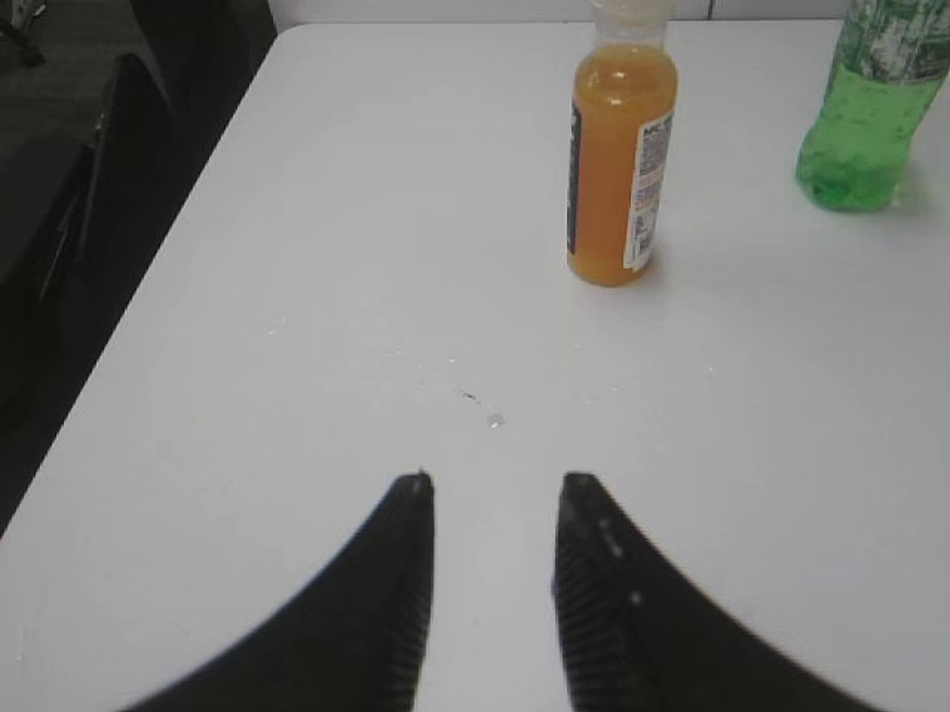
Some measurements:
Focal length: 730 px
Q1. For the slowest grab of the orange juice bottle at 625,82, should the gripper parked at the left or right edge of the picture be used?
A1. left

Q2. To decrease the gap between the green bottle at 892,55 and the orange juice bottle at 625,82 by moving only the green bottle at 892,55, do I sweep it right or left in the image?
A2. left

